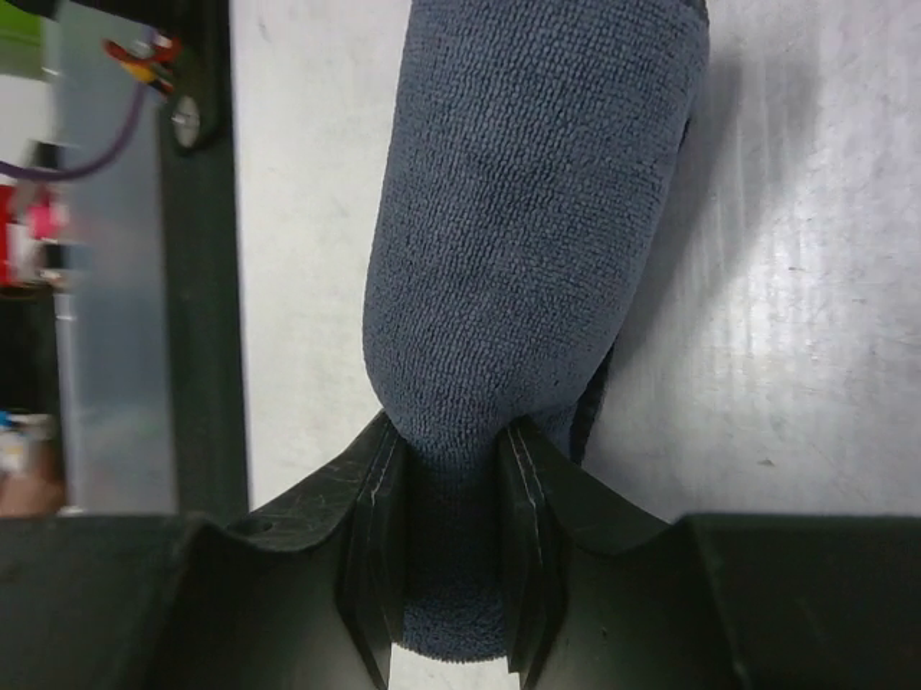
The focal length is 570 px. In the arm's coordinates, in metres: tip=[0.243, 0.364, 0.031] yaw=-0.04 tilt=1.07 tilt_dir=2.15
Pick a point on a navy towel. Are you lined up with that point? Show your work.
Navy towel: at (531, 230)
Going straight down, the gripper lands at: (520, 400)
Error right in the image ≈ 0.040 m
Error up in the image ≈ 0.044 m
Image right, in the arm's axes = (cos(yaw), sin(yaw)) = (cos(-0.04), sin(-0.04)) = (0.999, -0.040)
Image up, in the arm's axes = (-sin(yaw), cos(yaw)) = (0.040, 0.999)
Move = error right × image right + error up × image up = 0.040 × (0.999, -0.040) + 0.044 × (0.040, 0.999) = (0.042, 0.042) m
New position = tip + move = (0.243, 0.364) + (0.042, 0.042) = (0.285, 0.406) m
Length of the move = √(0.042² + 0.042²) = 0.059 m
Lined up (within 0.02 m)? 0.059 ≥ 0.02, so no
